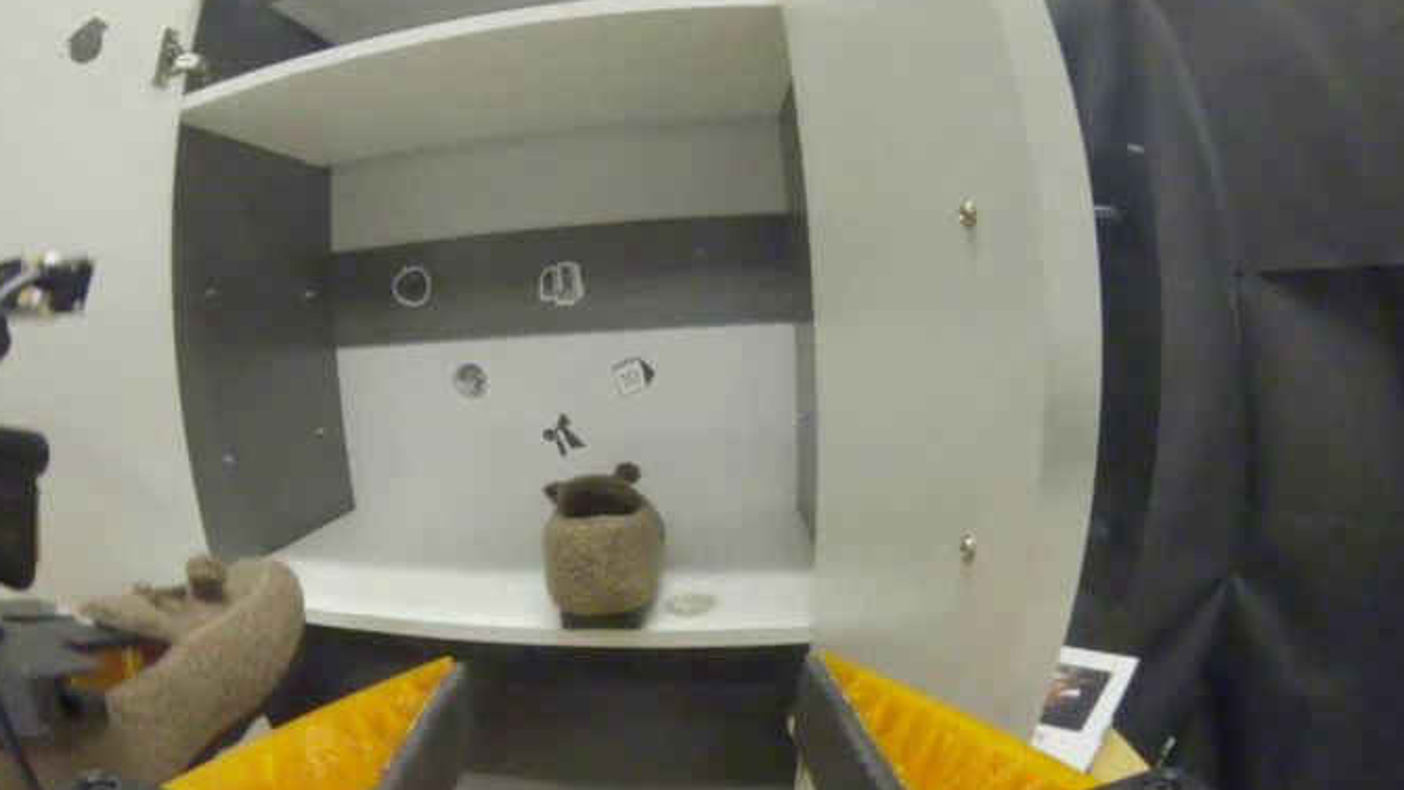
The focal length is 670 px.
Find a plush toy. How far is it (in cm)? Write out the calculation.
Location: (600, 537)
Opposite edges: (543, 540), (663, 540)
Size in pixels = 663 - 543 = 120 px
Physical size ~ 7.8 cm
Depth = focal length * physical size / size in pixels = 670 * 7.8 / 120 = 43.5 cm
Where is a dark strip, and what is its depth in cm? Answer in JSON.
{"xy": [703, 271], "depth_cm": 64.3}
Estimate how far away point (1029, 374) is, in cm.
12.6
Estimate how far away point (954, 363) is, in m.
0.170
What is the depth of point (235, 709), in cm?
25.9
